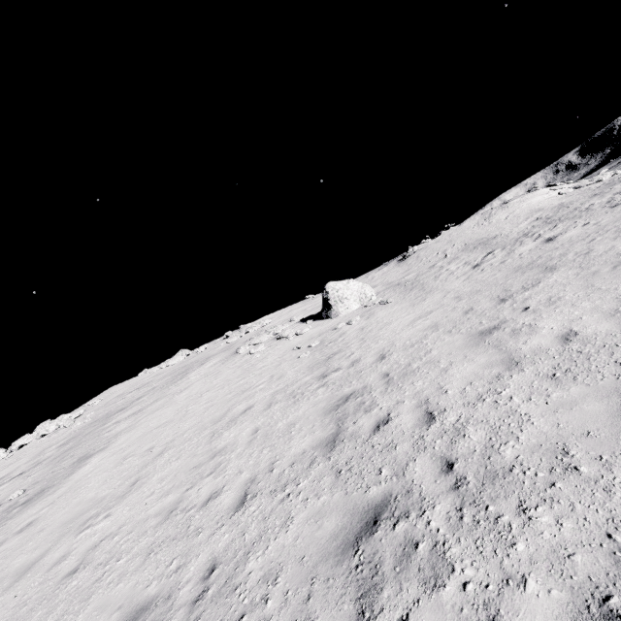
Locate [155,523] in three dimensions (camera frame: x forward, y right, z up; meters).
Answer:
(7.07, -3.52, -4.85)

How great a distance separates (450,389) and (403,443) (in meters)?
1.73

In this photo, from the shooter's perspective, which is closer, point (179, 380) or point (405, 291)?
point (405, 291)

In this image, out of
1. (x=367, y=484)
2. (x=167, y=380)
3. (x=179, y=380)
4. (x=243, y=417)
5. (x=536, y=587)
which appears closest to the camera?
(x=536, y=587)

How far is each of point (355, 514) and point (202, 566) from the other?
2.84 meters

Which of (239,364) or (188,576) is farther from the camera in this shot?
(239,364)

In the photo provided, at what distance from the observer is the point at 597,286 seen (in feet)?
24.7

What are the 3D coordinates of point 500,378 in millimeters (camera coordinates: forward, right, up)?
(6047, 3694, -1332)

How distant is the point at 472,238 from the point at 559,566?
26.2 meters

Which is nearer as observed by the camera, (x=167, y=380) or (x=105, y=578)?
(x=105, y=578)

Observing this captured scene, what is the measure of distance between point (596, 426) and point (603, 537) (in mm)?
1618

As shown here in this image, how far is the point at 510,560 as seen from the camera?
10.1 ft

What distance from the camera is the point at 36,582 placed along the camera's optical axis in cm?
701

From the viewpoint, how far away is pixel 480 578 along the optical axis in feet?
10.0

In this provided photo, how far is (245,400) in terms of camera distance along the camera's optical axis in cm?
1208

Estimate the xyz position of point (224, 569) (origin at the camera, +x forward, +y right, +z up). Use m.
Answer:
(4.90, -1.35, -4.08)

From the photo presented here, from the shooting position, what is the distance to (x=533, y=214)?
2244 centimetres

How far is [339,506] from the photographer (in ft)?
16.3

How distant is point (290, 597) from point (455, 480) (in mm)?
2610

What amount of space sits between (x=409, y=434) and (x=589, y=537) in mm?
2984

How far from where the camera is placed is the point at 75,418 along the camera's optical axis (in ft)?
72.6

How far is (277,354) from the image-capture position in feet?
53.6

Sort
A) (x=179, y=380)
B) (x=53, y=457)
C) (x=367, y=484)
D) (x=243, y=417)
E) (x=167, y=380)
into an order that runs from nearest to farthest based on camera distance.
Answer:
(x=367, y=484) → (x=243, y=417) → (x=53, y=457) → (x=179, y=380) → (x=167, y=380)
